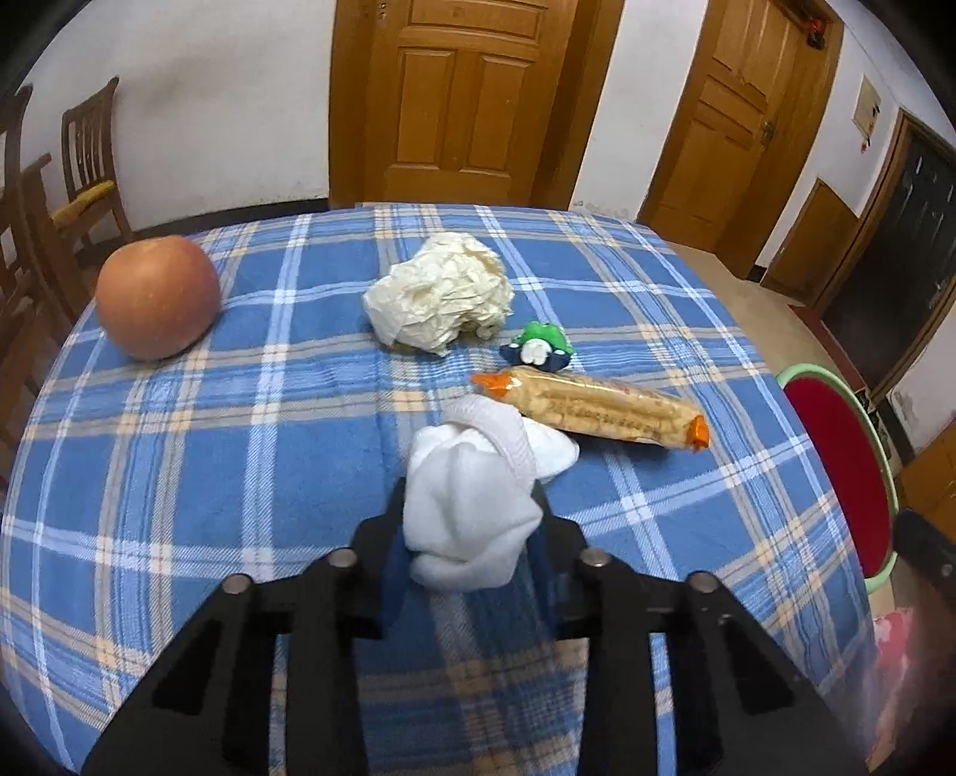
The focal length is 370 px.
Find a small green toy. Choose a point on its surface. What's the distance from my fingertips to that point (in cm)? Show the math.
Where the fingertips would meet: at (472, 490), depth ≈ 13.1 cm
Small green toy: at (542, 346), depth ≈ 15.3 cm
Forward = object depth - fingertip depth = 15.3 - 13.1 = 2.2 cm
Right of the fingertips ≈ 2.9 cm
Down from the fingertips ≈ -5.5 cm
Distance = sqrt(forward^2 + right^2 + down^2) = sqrt(2.2^2 + 2.9^2 + (-5.5)^2) = 6.6 cm
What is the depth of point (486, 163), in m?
1.397
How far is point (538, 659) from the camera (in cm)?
10.0
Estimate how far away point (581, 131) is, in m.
1.102
